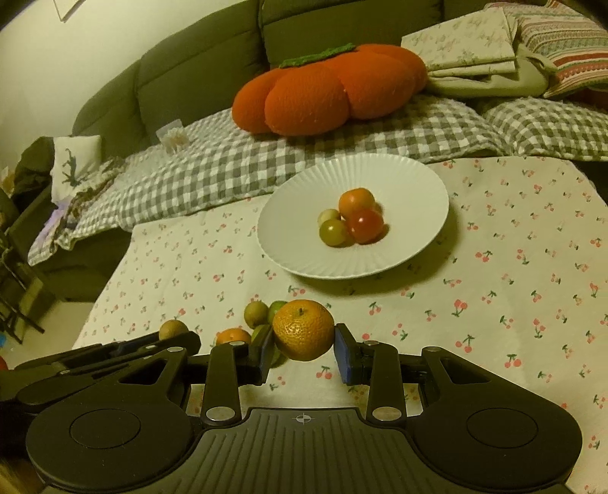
please estimate depth for the surface at (538, 217)
Answer:
~24 cm
Could you estimate how far the surface at (524, 318) is from the camera?
Answer:
~18 cm
For the surface at (122, 104) and the surface at (376, 59), which is farther from the camera?
Answer:
The surface at (122, 104)
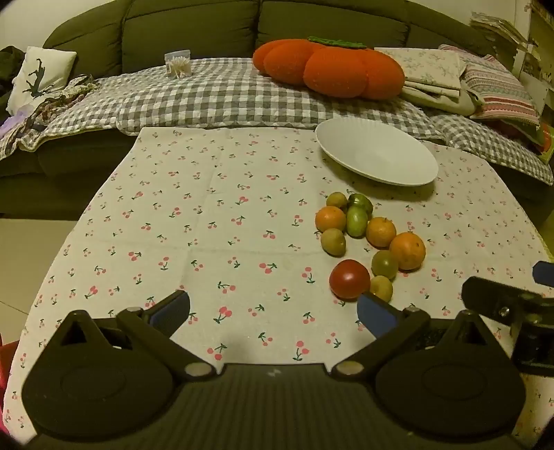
please estimate depth for the surface at (398, 37)
Answer:
~69 cm
Could you estimate how far the surface at (418, 289) is from the camera?
Answer:
~24 cm
For the surface at (205, 102) and the surface at (343, 262), which is farther from the camera?
Answer:
The surface at (205, 102)
